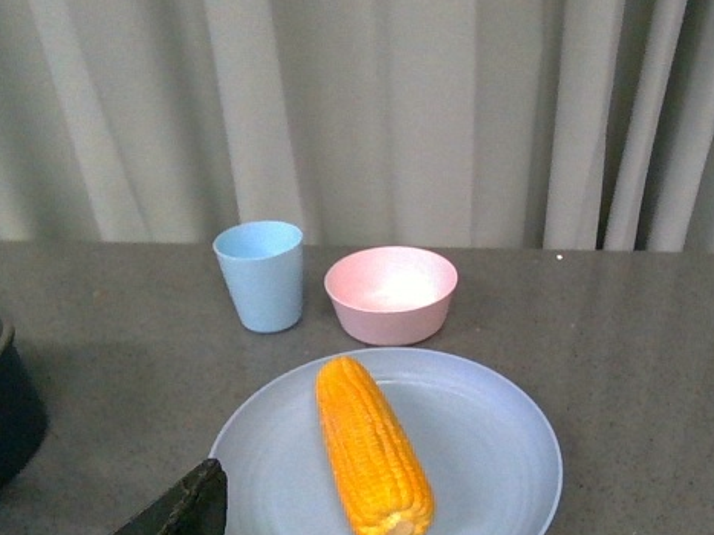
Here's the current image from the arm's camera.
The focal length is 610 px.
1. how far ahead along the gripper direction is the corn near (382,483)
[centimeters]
about 18.3cm
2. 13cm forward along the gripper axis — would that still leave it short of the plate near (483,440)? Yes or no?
yes
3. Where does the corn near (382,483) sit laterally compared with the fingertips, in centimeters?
left by 3.3cm
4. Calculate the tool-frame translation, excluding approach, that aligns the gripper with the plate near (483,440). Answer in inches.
right by 1.3in and down by 8.3in
